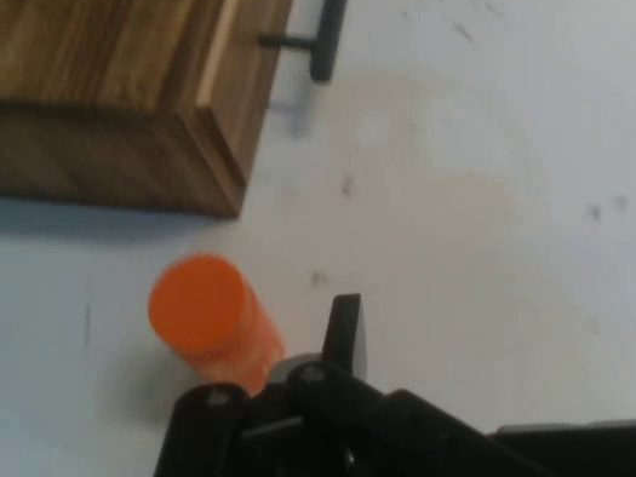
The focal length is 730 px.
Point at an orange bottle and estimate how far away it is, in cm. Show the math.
Position in the image: (206, 310)
Endpoints: (184, 359), (252, 290)
Size in the image = sqrt((252 - 184)^2 + (359 - 290)^2) = 97 px
Physical size ≈ 5.0 cm
Distance from the camera = focal length * physical size / size in the image = 730 * 5.0 / 97 = 37.6 cm
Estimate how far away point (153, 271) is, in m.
0.518
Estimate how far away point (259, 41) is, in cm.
52.8
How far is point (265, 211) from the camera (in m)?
0.536
